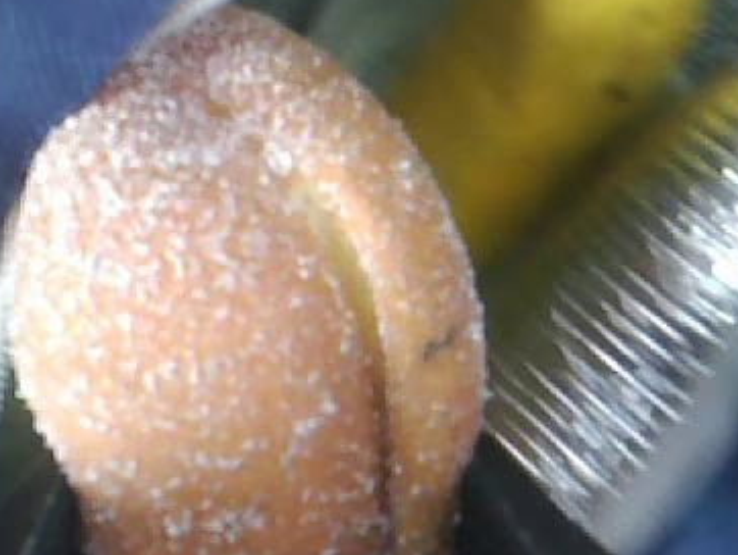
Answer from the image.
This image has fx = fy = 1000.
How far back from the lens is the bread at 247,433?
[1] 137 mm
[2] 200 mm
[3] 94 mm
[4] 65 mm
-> [3]
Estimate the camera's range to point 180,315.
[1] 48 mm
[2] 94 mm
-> [2]
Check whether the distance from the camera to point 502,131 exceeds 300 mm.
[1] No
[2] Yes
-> [1]
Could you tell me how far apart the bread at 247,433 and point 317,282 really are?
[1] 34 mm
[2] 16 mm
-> [2]
